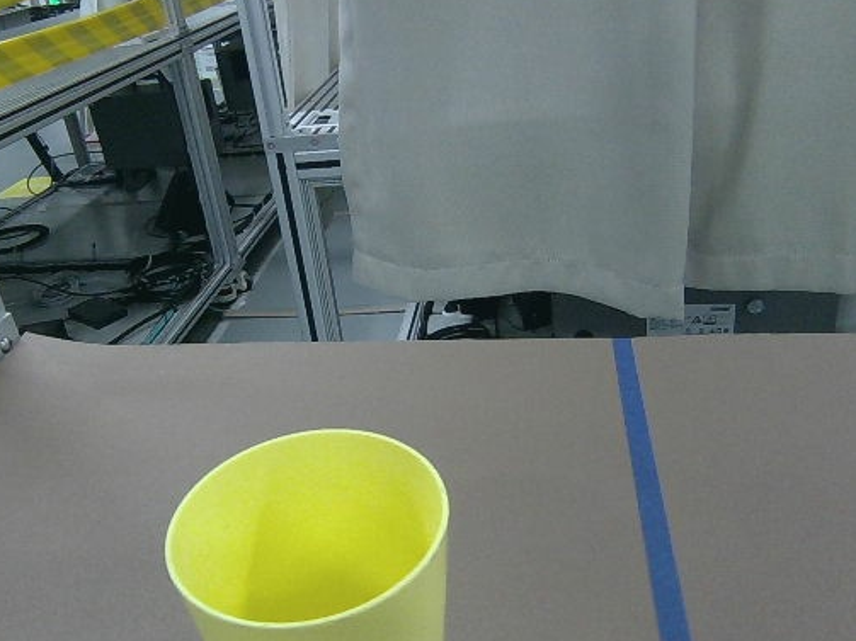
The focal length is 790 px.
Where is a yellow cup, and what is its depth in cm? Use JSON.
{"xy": [308, 544], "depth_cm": 25.9}
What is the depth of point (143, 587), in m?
0.33
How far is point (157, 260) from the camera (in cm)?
249.8
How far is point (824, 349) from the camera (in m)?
0.42
